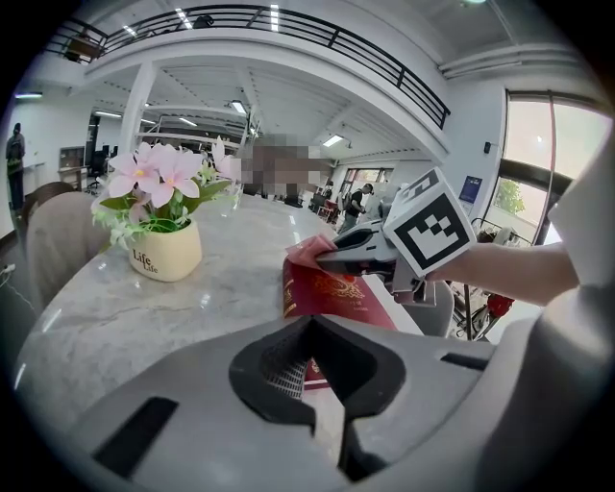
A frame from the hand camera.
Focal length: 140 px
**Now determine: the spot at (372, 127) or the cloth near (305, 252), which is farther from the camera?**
spot at (372, 127)

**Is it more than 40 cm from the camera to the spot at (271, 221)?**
yes

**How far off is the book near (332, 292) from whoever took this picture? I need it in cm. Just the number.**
22.0

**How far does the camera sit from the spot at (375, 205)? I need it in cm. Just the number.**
307.2

